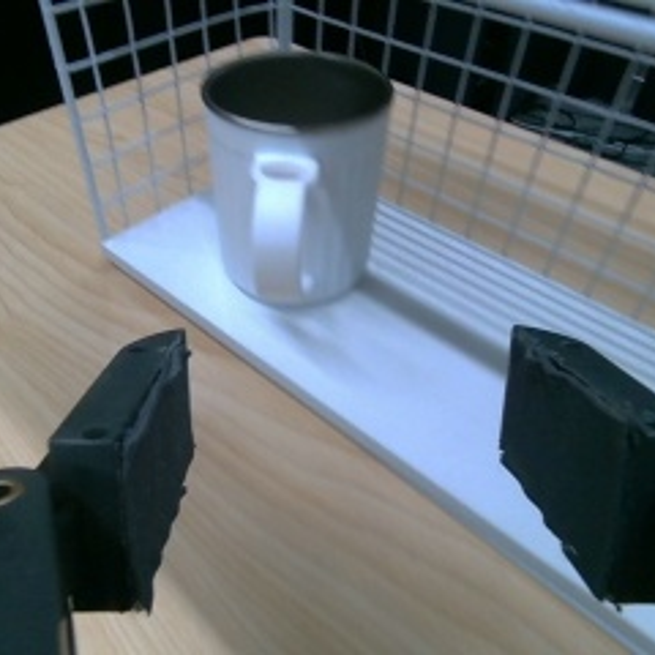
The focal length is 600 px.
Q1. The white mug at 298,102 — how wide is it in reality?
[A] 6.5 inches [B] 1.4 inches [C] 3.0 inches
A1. [C] 3.0 inches

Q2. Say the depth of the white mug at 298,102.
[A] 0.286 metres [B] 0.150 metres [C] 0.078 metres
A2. [A] 0.286 metres

